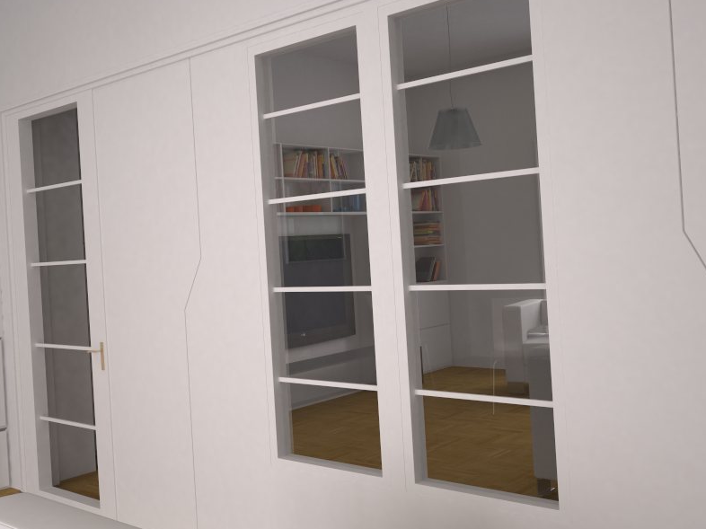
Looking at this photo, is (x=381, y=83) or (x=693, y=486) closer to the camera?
(x=693, y=486)

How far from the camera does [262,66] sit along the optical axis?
11.9 ft

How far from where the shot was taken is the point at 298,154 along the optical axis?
3515 mm

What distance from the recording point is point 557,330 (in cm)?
274

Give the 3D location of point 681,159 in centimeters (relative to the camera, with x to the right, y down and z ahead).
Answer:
(99, -32, 245)

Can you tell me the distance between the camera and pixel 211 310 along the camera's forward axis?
153 inches

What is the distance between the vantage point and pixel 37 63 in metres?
4.81

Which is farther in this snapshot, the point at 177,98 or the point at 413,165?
the point at 177,98

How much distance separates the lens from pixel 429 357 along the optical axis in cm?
313

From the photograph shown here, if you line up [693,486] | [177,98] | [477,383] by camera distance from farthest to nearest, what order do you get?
[177,98] > [477,383] > [693,486]

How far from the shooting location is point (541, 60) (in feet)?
8.92

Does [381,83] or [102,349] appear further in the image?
[102,349]

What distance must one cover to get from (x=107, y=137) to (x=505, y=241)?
250 centimetres

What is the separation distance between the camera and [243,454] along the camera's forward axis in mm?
3783

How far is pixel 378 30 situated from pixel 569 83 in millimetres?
851

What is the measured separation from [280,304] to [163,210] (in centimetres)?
92

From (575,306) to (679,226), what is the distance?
425mm

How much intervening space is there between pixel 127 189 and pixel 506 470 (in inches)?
98.5

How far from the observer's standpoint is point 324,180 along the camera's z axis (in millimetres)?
3425

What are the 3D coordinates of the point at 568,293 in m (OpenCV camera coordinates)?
(0.72, 0.10, 2.71)

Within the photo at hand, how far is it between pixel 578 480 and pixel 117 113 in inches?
118

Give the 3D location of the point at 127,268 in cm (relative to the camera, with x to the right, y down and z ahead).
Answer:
(-123, 2, 431)

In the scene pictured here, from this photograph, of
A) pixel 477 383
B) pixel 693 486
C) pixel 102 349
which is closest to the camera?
pixel 693 486
